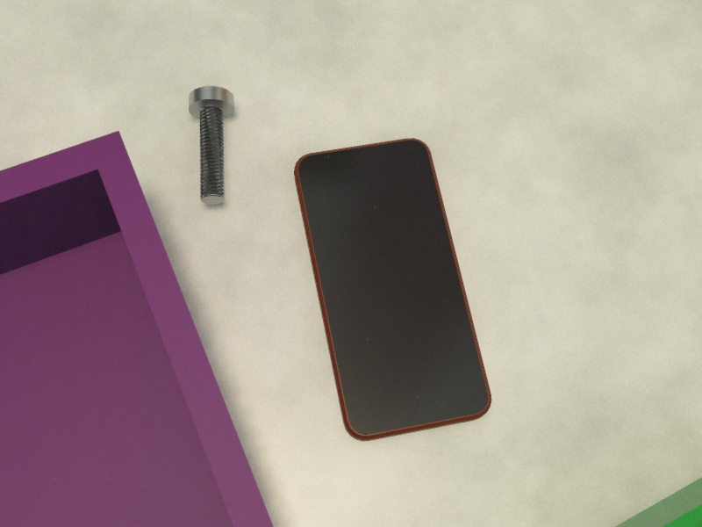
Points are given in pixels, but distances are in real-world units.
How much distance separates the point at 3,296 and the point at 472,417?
0.227 m

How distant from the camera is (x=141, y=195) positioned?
0.399m

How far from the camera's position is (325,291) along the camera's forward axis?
46.2 cm

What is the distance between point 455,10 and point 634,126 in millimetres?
115

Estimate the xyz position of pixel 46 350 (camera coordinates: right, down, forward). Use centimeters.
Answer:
(-14.2, 4.0, 44.8)

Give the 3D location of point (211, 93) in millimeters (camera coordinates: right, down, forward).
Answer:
(-69, -84, 475)

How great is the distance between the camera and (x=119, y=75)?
1.640ft

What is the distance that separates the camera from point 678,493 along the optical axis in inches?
17.36

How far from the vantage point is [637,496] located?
0.449m

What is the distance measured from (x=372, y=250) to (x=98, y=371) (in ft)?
0.463

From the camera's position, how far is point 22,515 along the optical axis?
42.4cm

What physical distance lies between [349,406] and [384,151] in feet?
0.429

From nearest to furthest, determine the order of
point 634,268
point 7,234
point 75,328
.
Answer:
point 7,234 → point 75,328 → point 634,268

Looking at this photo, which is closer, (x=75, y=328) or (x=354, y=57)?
(x=75, y=328)

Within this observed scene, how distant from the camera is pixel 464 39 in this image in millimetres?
522

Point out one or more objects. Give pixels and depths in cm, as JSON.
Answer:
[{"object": "bolt", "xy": [211, 137], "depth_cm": 47.4}]

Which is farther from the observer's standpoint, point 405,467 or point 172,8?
point 172,8

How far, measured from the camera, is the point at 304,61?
51.0cm
